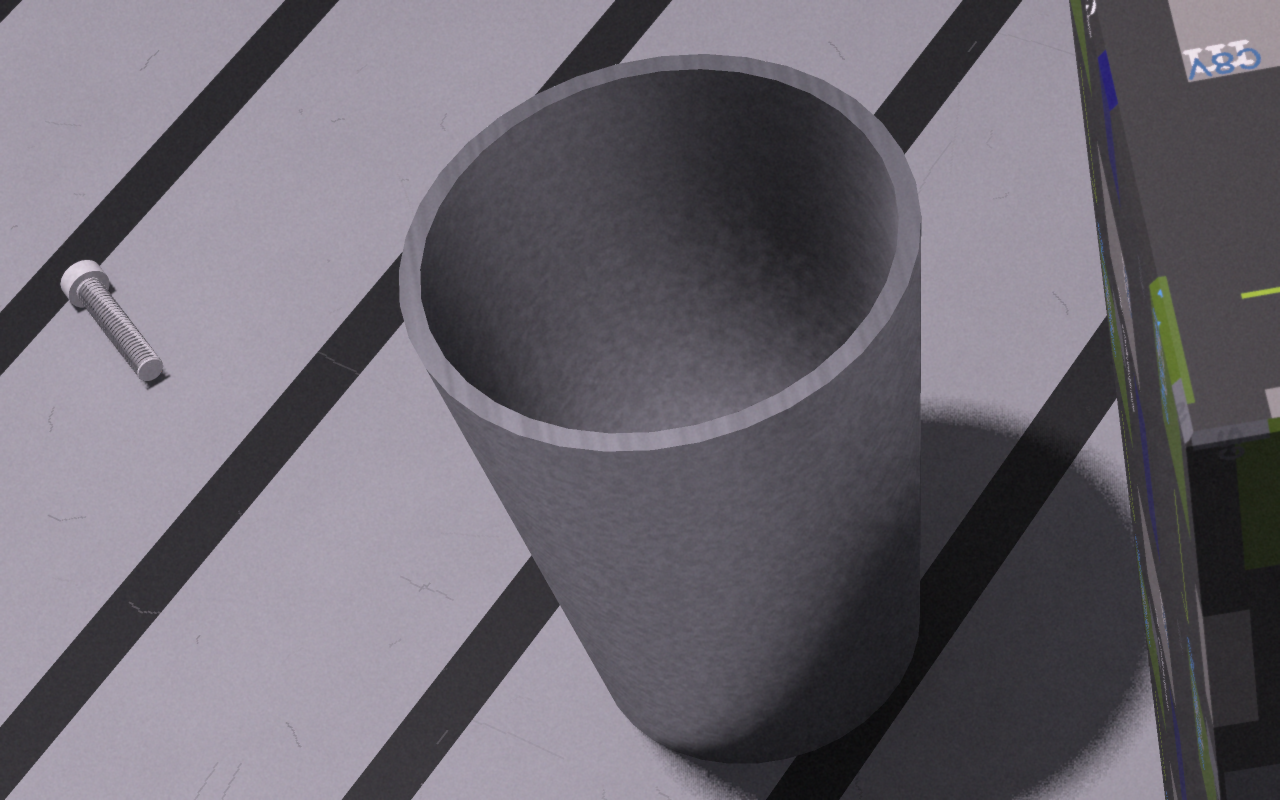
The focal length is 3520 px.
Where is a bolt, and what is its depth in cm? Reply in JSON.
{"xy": [110, 317], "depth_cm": 60.2}
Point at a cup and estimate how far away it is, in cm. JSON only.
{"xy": [683, 314], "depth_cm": 52.8}
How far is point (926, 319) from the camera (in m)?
0.58
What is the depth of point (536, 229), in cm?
50.7
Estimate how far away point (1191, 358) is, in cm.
28.6
